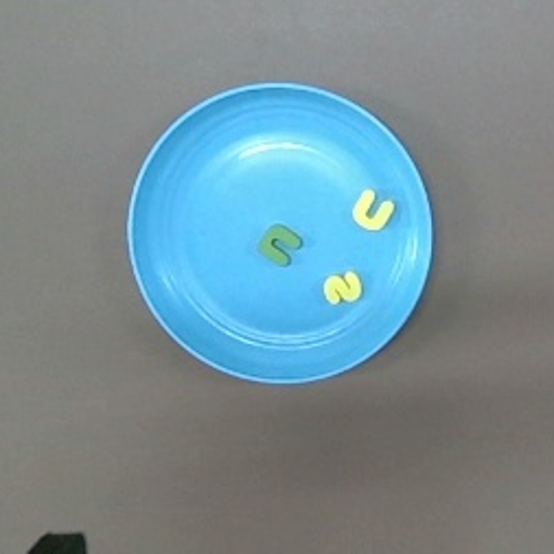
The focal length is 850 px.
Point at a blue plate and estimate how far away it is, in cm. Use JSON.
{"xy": [259, 266], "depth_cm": 57.3}
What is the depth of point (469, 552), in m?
0.61
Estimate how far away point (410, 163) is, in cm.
54.0
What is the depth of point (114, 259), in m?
0.58
